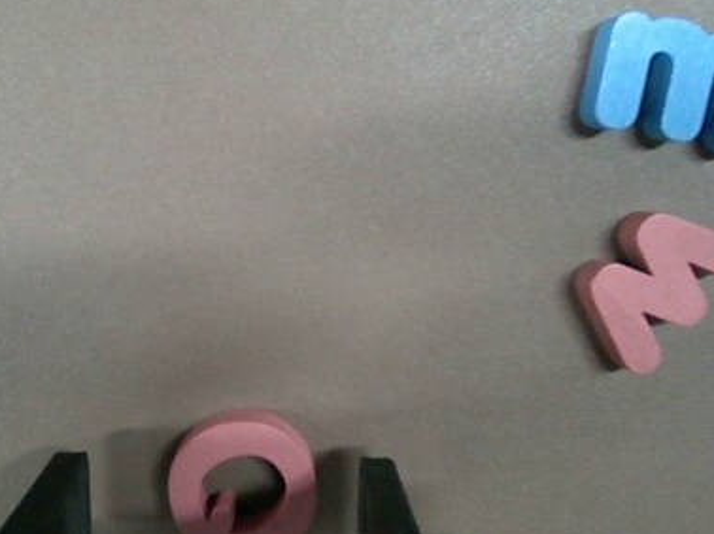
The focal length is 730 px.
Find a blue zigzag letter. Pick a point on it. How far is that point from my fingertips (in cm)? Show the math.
Where the fingertips would meet: pixel (222, 512), depth ≈ 16.4 cm
Blue zigzag letter: pixel (671, 76), depth ≈ 14.7 cm
Forward = object depth − fingertip depth = 14.7 − 16.4 = -1.7 cm
Right of the fingertips ≈ 9.2 cm
Down from the fingertips ≈ -9.5 cm
Total distance = √(forward² + right² + down²) = √((-1.7)² + 9.2² + (-9.5)²) = 13.3 cm
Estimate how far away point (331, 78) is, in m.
0.15
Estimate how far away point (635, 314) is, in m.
0.15
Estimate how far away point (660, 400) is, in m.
0.16
